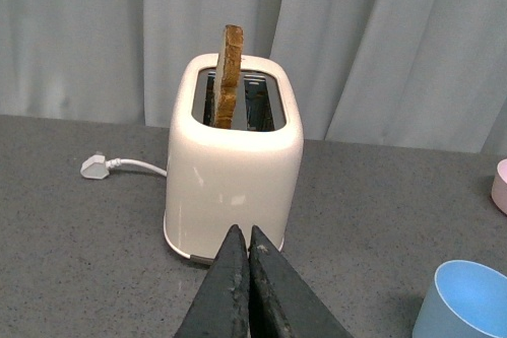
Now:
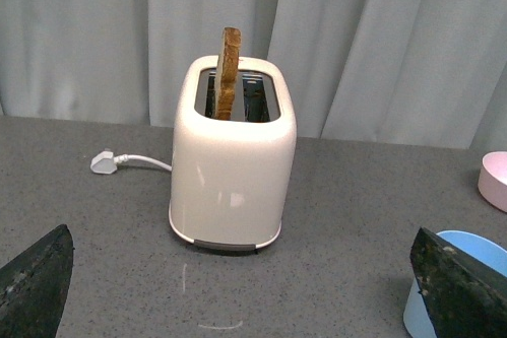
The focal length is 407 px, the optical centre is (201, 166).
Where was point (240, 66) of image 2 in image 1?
[242, 66]
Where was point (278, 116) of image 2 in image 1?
[283, 123]
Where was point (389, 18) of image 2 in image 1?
[401, 15]
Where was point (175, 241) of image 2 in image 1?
[170, 255]
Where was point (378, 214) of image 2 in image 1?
[386, 225]
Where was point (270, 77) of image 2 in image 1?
[274, 78]
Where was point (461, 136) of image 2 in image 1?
[473, 140]
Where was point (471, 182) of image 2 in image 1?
[484, 189]
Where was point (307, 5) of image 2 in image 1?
[313, 0]
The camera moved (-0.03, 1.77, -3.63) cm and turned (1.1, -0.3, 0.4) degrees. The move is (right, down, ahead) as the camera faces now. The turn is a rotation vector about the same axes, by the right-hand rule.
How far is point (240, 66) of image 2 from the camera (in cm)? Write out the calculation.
Same point in image 1: (242, 66)
Lens distortion: small
Without the rotation = (242, 66) rotated by (-1.1, 0.3, -0.4) degrees = (243, 74)
Disparity in y = 74 - 66 = 8 px, too small to triangulate
Depth ≈ 52.1 cm
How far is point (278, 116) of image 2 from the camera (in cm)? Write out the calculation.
Same point in image 1: (283, 123)
Lens distortion: small
Without the rotation = (283, 123) rotated by (-1.1, 0.3, -0.4) degrees = (285, 130)
Disparity in y = 130 - 116 = 14 px
Pixels from centre = 130 - 166 = -36 px
Depth = (focal length × move down - pixels from centre × move ahead) / disparity = (407 × 1.77 - (-36) × (-3.63)) / 14 = (720.39 - 130.68) / 14 = 589.71 / 14 = 42.1 cm
